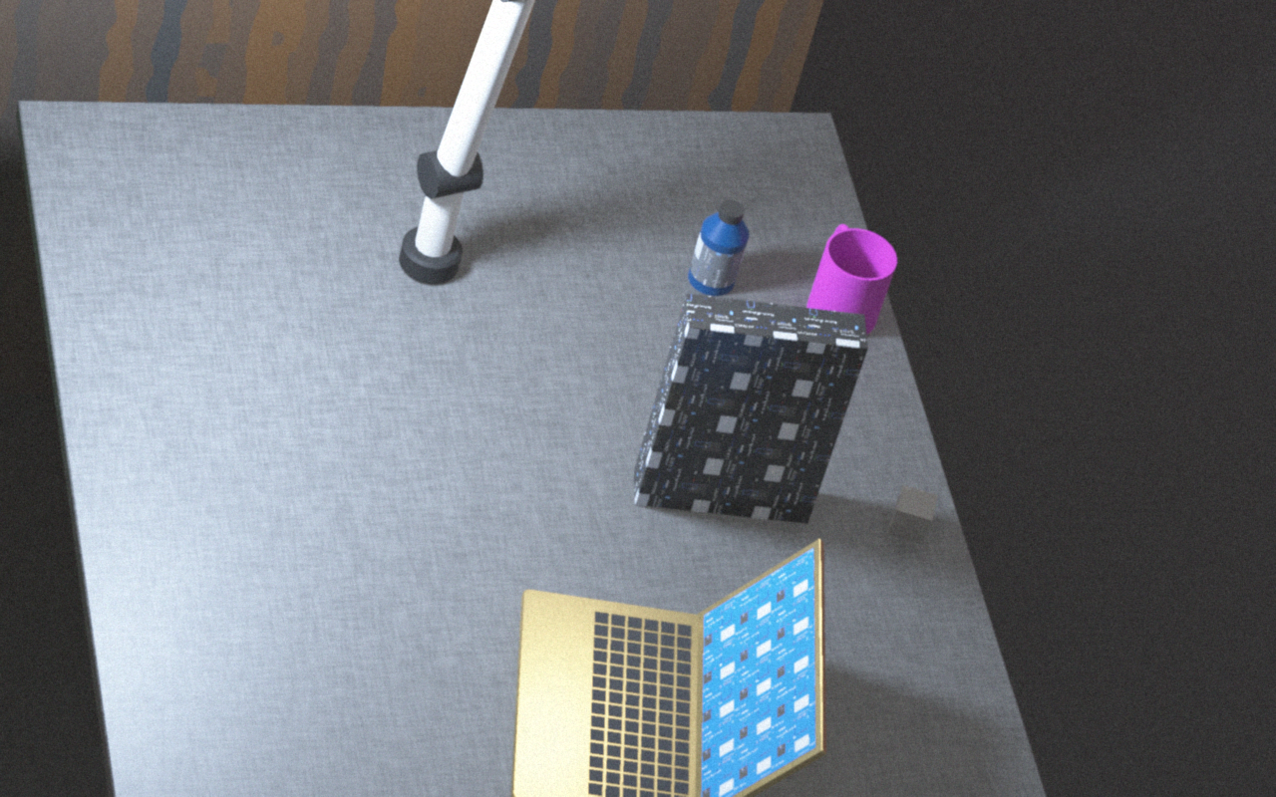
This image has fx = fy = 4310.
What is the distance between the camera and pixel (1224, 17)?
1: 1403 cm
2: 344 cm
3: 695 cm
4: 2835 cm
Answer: 3
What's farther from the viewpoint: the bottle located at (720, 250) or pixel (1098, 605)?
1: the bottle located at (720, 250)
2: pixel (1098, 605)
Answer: 2
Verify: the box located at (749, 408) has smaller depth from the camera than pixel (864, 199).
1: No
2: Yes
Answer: 2
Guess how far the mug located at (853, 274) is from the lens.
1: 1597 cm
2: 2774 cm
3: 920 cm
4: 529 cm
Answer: 4
